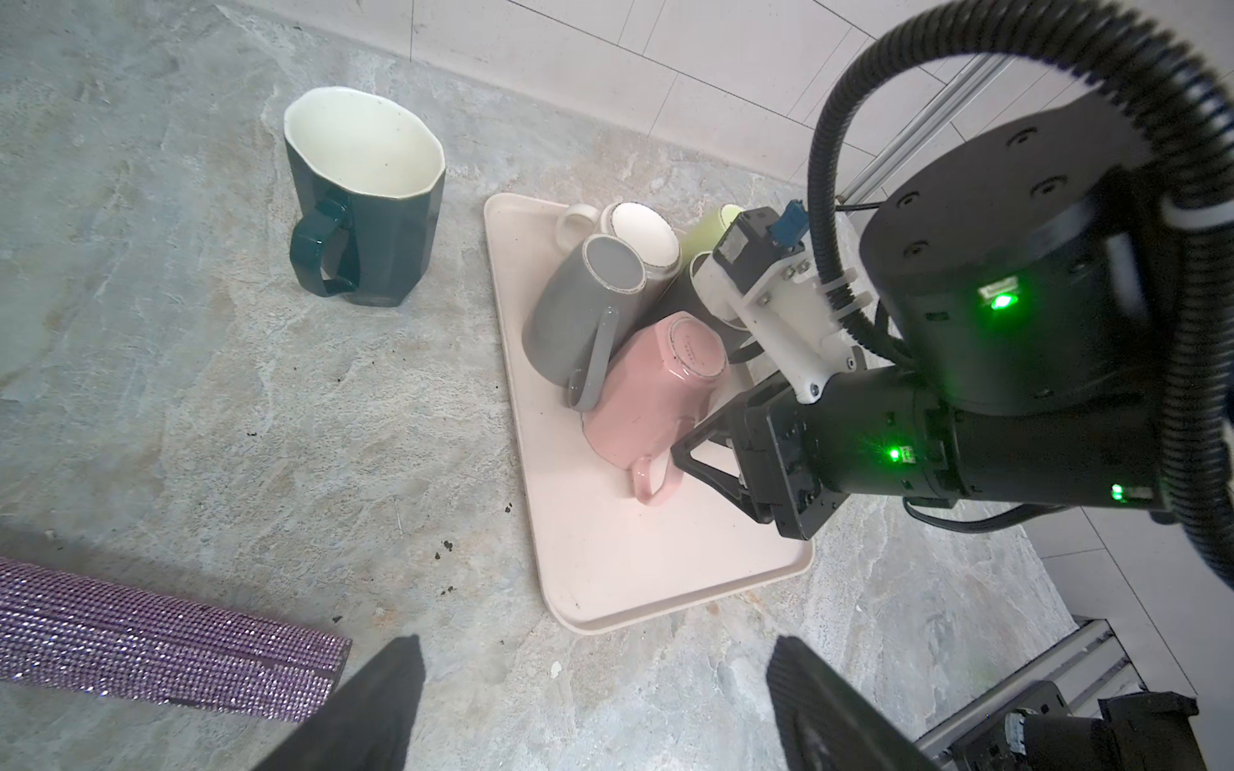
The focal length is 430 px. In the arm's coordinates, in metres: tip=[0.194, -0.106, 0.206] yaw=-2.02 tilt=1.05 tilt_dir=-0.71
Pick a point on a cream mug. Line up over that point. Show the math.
Cream mug: at (644, 233)
Spot straight below the gripper: (450, 674)
Gap right in the image ~ 0.101 m
Gap up in the image ~ 0.311 m
Image right, in the arm's axes = (cos(yaw), sin(yaw)) = (cos(-2.02), sin(-2.02)) = (-0.434, -0.901)
Image up, in the arm's axes = (-sin(yaw), cos(yaw)) = (0.901, -0.434)
Move = gap right * image right + gap up * image up = 0.101 * (-0.434, -0.901) + 0.311 * (0.901, -0.434) = (0.236, -0.226) m
New position = tip + move = (0.194, -0.106) + (0.236, -0.226) = (0.430, -0.332) m
Length of the move = sqrt(0.236**2 + (-0.226)**2) = 0.327 m
Already lined up (within 0.02 m)? 0.327 >= 0.02, so no
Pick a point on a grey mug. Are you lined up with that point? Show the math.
Grey mug: at (574, 320)
Spot straight below the gripper: (450, 674)
Gap right in the image ~ 0.044 m
Gap up in the image ~ 0.211 m
Image right, in the arm's axes = (cos(yaw), sin(yaw)) = (cos(-2.02), sin(-2.02)) = (-0.434, -0.901)
Image up, in the arm's axes = (-sin(yaw), cos(yaw)) = (0.901, -0.434)
Move = gap right * image right + gap up * image up = 0.044 * (-0.434, -0.901) + 0.211 * (0.901, -0.434) = (0.171, -0.131) m
New position = tip + move = (0.194, -0.106) + (0.171, -0.131) = (0.365, -0.237) m
Length of the move = sqrt(0.171**2 + (-0.131)**2) = 0.215 m
Lined up (within 0.02 m)? 0.215 >= 0.02, so no
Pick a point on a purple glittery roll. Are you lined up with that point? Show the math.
Purple glittery roll: at (146, 641)
Spot straight below the gripper: (450, 674)
Gap right in the image ~ -0.133 m
Gap up in the image ~ 0.011 m
Image right, in the arm's axes = (cos(yaw), sin(yaw)) = (cos(-2.02), sin(-2.02)) = (-0.434, -0.901)
Image up, in the arm's axes = (-sin(yaw), cos(yaw)) = (0.901, -0.434)
Move = gap right * image right + gap up * image up = -0.133 * (-0.434, -0.901) + 0.011 * (0.901, -0.434) = (0.068, 0.115) m
New position = tip + move = (0.194, -0.106) + (0.068, 0.115) = (0.262, 0.009) m
Length of the move = sqrt(0.068**2 + 0.115**2) = 0.134 m
Lined up (within 0.02 m)? 0.134 >= 0.02, so no
